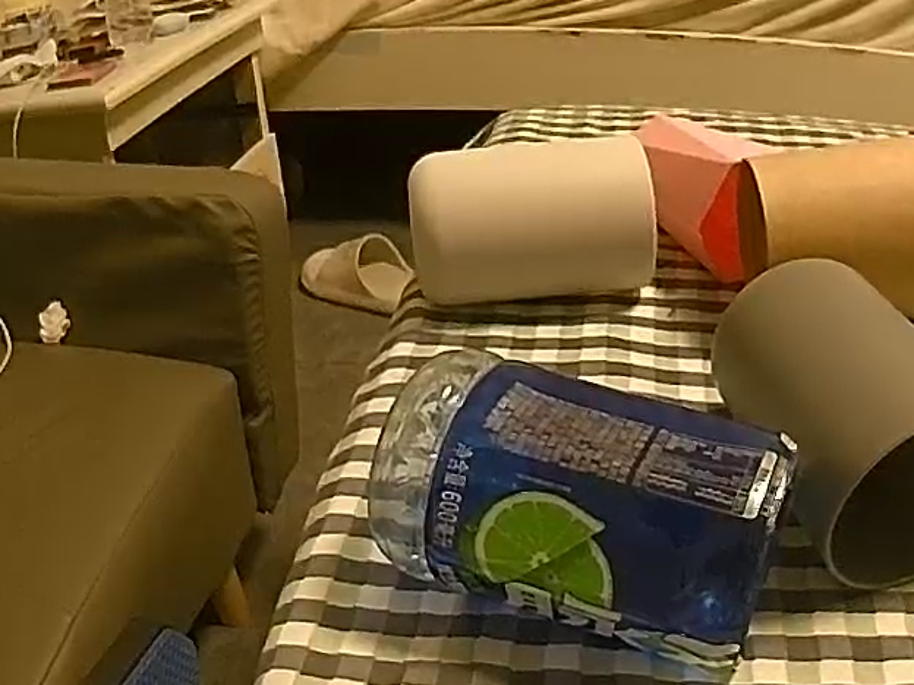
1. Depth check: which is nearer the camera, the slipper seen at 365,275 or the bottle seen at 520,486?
The bottle
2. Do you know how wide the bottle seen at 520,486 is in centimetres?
6.5 centimeters
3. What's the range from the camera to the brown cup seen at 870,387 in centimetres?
25.0 centimeters
